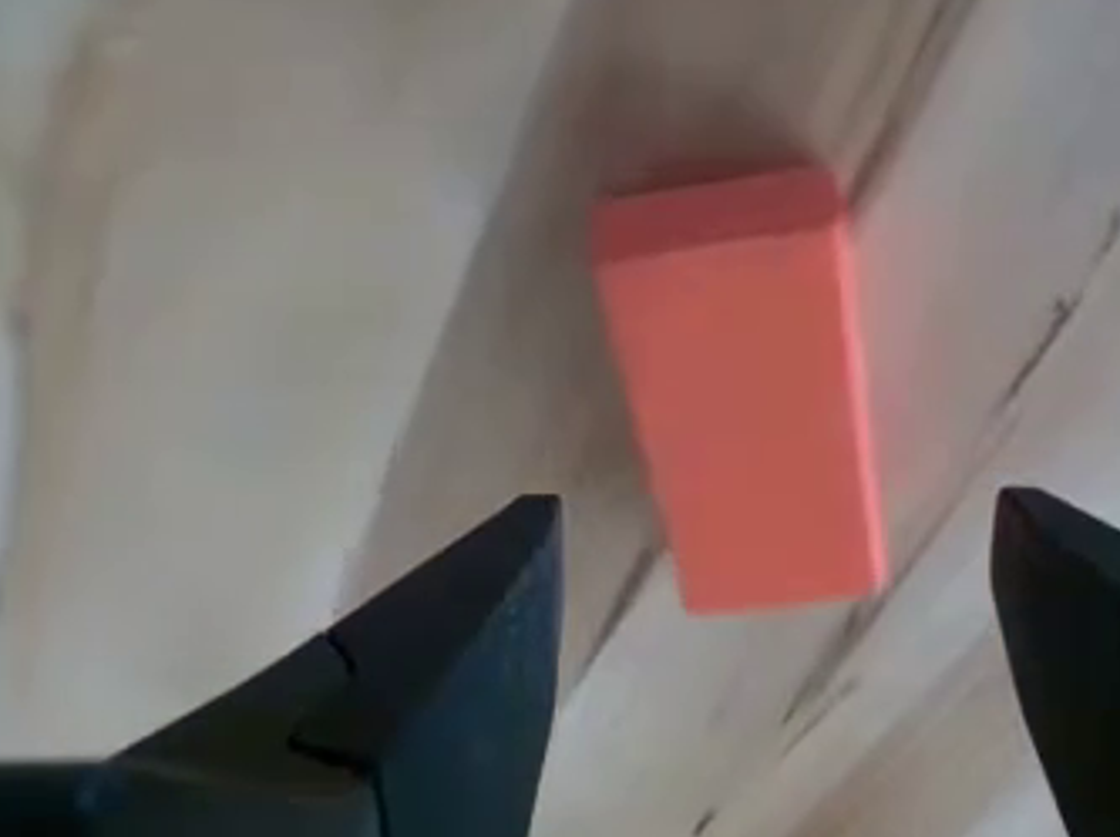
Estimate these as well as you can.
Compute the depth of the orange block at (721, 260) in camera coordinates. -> 12.4 cm
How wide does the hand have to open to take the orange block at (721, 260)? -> 2.9 cm
